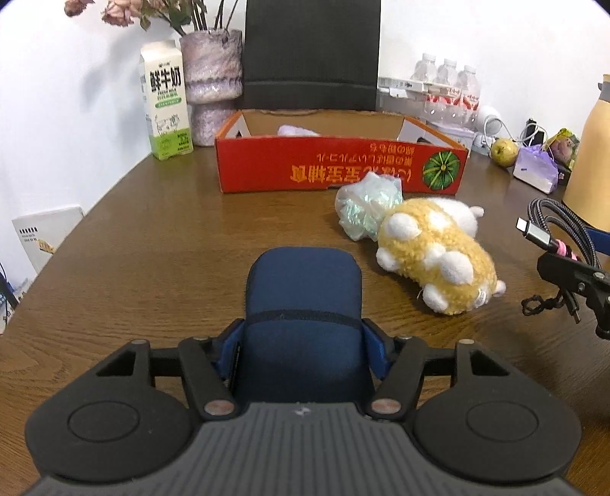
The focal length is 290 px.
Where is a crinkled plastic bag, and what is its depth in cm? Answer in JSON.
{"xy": [363, 203], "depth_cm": 23.2}
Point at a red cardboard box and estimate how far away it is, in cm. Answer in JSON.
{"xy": [357, 143], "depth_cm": 31.0}
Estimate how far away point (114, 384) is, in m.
0.058
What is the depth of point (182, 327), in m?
0.179
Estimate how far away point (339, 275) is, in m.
0.158
